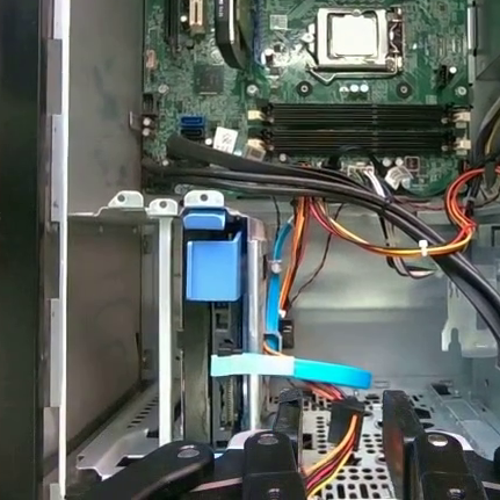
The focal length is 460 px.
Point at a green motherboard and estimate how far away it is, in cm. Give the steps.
Pixel: (352, 29)
Opposite edges: (144, 69), (466, 69)
Apparent size = 466 - 144 = 322 px
Real size ≈ 24.2 cm
Distance = focal length * real size / apparent size = 460 * 24.2 / 322 = 34.6 cm
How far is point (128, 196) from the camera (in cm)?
19.7
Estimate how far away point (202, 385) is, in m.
0.203
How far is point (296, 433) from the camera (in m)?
0.117
